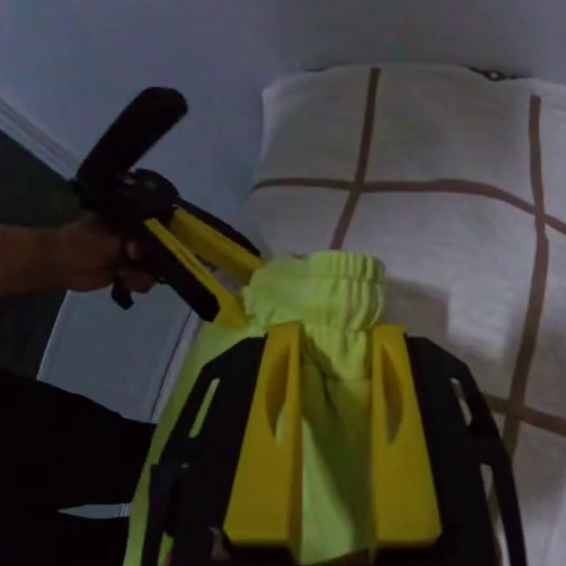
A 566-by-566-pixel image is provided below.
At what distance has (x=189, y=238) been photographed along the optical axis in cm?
26.4

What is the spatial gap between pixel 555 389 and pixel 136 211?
31.9cm

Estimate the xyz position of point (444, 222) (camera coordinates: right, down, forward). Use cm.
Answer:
(12.9, -5.5, 24.0)

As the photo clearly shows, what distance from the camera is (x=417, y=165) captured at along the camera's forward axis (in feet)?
0.887

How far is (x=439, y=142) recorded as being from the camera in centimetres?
26.3

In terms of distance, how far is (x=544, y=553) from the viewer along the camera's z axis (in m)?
0.108

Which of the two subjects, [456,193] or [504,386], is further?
[456,193]

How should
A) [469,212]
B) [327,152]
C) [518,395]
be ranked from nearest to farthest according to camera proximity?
[518,395], [469,212], [327,152]

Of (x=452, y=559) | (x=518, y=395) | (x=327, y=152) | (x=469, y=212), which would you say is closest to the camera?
(x=452, y=559)

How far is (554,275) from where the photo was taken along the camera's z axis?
181 mm

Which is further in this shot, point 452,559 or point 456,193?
point 456,193

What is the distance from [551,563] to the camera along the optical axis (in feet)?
0.331

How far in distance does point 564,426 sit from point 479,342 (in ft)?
0.280

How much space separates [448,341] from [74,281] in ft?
0.994

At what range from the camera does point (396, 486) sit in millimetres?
56

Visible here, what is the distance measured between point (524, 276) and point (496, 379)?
0.265ft

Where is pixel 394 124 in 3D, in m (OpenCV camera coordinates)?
(0.102, -0.163, 0.293)

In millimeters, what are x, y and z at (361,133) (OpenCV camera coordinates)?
(74, -158, 313)

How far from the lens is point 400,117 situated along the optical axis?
0.289m

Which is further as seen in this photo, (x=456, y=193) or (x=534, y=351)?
(x=456, y=193)

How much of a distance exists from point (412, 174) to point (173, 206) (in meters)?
0.206

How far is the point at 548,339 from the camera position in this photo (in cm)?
16.7

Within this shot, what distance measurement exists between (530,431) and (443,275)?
5.11 inches
